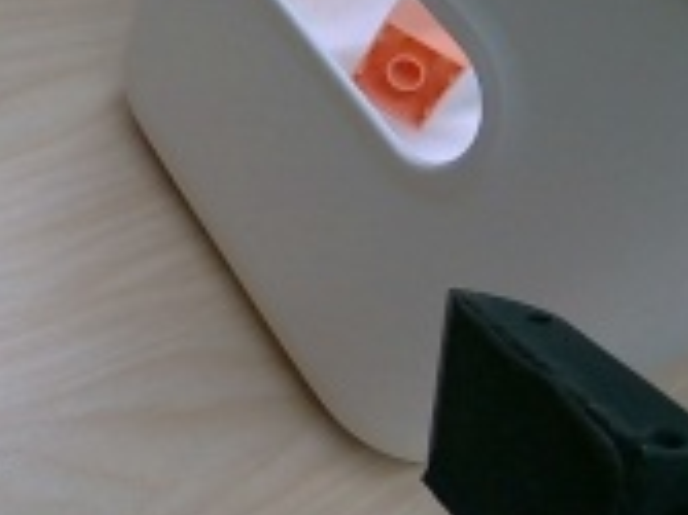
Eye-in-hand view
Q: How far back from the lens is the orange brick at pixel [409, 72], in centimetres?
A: 32.6 cm.
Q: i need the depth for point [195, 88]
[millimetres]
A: 241 mm.
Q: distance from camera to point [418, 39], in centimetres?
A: 31.8 cm.
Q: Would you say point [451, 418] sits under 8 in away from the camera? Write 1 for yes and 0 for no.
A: 1
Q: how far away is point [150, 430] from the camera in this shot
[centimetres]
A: 22.3 cm.
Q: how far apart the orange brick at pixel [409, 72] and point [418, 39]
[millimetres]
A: 12 mm.
